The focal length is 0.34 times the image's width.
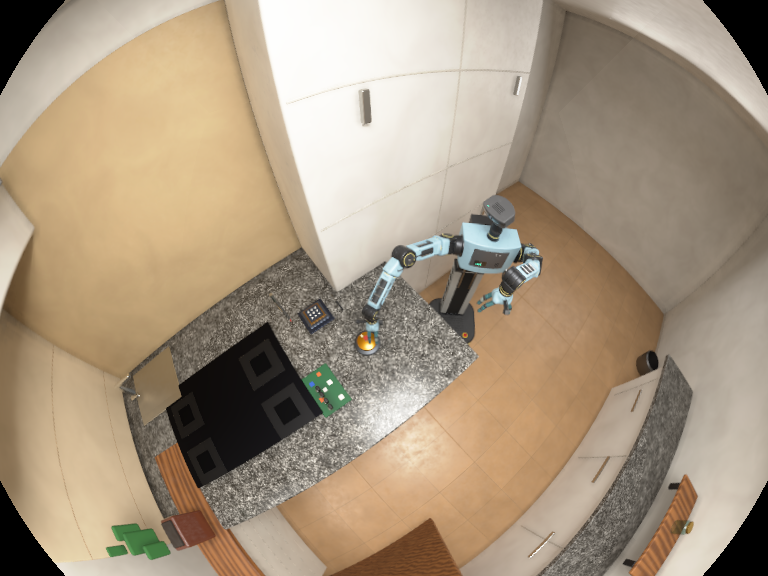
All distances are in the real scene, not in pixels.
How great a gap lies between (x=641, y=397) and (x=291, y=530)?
3.261m

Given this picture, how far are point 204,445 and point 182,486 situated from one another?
1.312 feet

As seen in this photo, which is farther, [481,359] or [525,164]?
[525,164]

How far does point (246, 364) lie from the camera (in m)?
1.371

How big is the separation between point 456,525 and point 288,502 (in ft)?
4.767

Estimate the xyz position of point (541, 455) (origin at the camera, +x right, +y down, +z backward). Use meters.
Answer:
(1.452, 1.544, -1.723)

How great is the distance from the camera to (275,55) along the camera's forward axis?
49.8cm

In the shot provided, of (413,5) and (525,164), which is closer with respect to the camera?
(413,5)

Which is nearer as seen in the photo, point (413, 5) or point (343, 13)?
point (343, 13)

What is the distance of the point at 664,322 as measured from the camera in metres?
2.200

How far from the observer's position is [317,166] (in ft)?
3.012

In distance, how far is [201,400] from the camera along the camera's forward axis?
1236mm

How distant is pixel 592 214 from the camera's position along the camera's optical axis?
2.902 meters

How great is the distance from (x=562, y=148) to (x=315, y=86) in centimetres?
374.5

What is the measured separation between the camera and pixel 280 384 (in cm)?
131.7

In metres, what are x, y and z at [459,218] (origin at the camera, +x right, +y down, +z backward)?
(0.631, -0.581, -2.049)

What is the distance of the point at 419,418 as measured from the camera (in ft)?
6.616

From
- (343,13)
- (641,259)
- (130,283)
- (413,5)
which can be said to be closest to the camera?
(343,13)

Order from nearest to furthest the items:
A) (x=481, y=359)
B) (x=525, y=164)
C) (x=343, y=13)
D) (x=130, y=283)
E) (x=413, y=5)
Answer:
1. (x=343, y=13)
2. (x=413, y=5)
3. (x=130, y=283)
4. (x=481, y=359)
5. (x=525, y=164)

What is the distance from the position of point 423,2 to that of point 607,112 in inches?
123.96

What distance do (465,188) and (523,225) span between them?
6.416 ft

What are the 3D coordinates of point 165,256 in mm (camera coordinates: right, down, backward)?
(-1261, -182, -1113)

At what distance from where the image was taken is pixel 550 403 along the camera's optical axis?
197.7 centimetres
